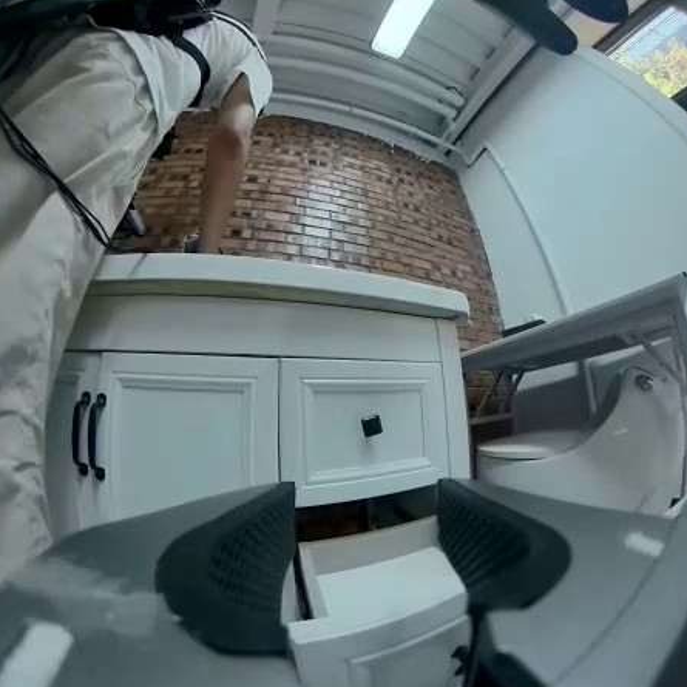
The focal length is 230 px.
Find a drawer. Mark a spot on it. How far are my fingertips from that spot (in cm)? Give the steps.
Where the fingertips would meet: pixel (375, 467), depth ≈ 11.0 cm
Drawer: pixel (334, 460), depth ≈ 32.8 cm
Forward = object depth - fingertip depth = 32.8 - 11.0 = 21.8 cm
Right of the fingertips ≈ -4.6 cm
Down from the fingertips ≈ 9.5 cm
Straight-line distance = sqrt(forward^2 + right^2 + down^2) = sqrt(21.8^2 + (-4.6)^2 + 9.5^2) = 24.2 cm
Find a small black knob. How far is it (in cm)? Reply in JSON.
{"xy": [372, 425], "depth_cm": 34.2}
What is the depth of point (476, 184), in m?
1.273
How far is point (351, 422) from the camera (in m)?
0.350
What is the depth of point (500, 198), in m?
1.120
